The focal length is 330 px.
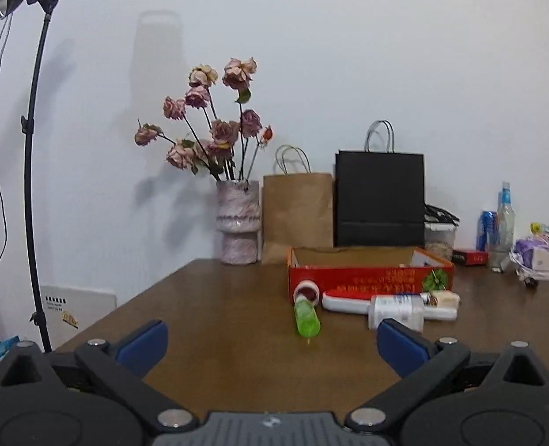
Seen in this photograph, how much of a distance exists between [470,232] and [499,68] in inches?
24.68

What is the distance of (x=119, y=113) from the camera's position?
1058mm

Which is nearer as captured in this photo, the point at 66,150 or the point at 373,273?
the point at 373,273

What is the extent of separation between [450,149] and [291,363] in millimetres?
900

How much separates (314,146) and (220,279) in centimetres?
50.4

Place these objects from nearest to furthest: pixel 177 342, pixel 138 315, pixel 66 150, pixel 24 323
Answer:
pixel 177 342, pixel 138 315, pixel 66 150, pixel 24 323

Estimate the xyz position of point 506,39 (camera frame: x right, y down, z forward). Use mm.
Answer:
(882, -719, 878)

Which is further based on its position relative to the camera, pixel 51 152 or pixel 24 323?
pixel 24 323

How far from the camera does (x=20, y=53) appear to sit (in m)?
1.09

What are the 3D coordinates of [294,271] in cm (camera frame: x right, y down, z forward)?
(3.6, 8.8, 59.2)

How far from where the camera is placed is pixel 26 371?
0.07 meters

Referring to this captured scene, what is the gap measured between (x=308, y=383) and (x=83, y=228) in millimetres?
1104

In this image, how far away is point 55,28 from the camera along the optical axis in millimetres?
1057

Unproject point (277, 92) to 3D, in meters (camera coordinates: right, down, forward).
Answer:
(0.010, -0.417, 0.997)

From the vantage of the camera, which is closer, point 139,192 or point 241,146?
point 241,146

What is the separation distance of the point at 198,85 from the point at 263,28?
39.3 centimetres

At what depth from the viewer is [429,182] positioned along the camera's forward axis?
971mm

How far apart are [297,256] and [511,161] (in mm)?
839

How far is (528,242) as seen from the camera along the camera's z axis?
2.408ft

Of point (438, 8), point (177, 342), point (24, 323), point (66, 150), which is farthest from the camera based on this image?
point (24, 323)

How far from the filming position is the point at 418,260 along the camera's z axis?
29.89 inches

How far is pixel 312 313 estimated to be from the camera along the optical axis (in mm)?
472

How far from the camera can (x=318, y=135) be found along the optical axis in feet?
3.27
